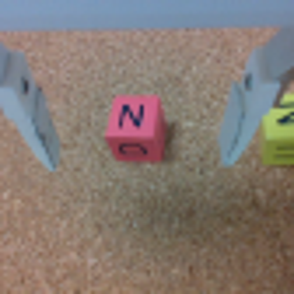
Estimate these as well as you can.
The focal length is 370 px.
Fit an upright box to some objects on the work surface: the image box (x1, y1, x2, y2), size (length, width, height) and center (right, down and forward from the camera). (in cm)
pink letter cube: [105, 94, 164, 161], [3.8, 3.7, 3.5], [-0.6, -1.2, 26.8] cm

